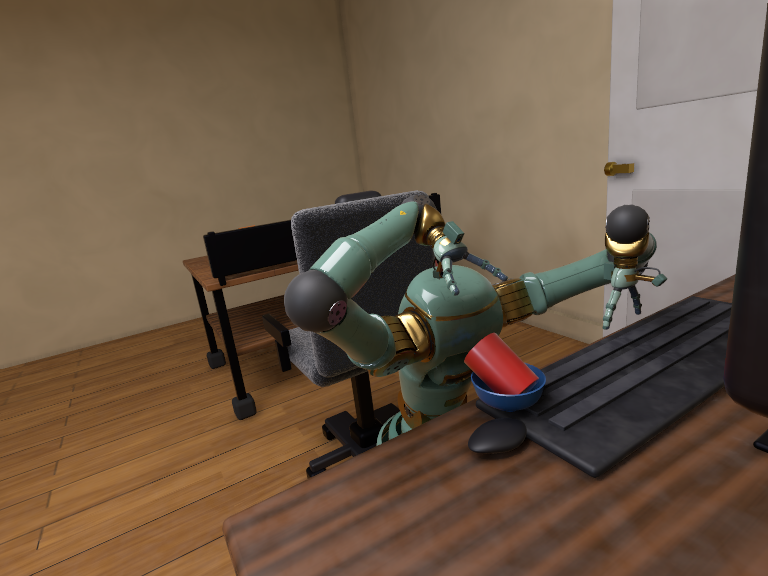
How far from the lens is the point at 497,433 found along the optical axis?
2.184 ft

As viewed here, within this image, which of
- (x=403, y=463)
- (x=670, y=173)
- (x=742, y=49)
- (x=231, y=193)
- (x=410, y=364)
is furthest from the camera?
(x=231, y=193)

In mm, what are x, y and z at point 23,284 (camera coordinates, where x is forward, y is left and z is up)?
(3228, 2681, 26)

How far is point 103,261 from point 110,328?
0.556 m

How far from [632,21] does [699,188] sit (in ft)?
2.560

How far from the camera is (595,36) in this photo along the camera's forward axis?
2.128 meters

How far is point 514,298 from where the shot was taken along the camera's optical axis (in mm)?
950

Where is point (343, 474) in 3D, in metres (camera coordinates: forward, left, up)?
(0.660, 0.062, -0.284)

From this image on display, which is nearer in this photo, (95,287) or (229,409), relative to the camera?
(229,409)

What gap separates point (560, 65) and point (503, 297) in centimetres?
194.8

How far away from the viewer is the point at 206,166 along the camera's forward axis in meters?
3.715

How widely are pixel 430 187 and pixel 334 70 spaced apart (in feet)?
5.328

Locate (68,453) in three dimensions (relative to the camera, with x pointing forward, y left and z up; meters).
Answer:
(2.080, 1.512, -0.793)

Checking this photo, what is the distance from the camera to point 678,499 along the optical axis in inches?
21.47

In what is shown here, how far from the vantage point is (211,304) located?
155.48 inches

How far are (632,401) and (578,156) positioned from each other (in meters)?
1.977

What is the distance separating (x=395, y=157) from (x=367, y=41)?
40.46 inches

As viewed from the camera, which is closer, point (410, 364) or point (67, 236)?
point (410, 364)

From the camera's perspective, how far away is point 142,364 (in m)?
3.027

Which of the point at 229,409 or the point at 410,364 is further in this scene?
the point at 229,409

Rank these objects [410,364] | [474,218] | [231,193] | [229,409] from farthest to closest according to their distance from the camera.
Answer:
[231,193] → [474,218] → [229,409] → [410,364]

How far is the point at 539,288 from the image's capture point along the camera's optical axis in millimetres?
960

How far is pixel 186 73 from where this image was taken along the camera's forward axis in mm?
3512
